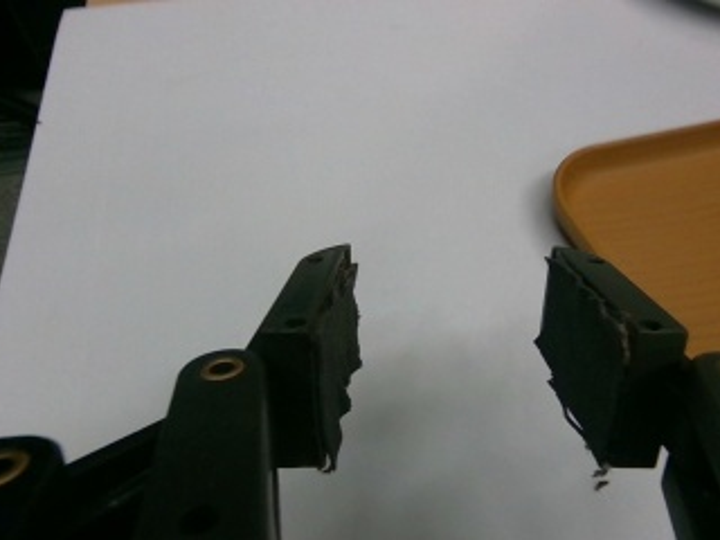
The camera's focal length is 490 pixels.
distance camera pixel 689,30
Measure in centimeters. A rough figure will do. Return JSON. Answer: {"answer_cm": 30}
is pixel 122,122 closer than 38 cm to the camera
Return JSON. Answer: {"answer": true}
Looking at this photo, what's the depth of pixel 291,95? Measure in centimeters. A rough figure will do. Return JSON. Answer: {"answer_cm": 26}
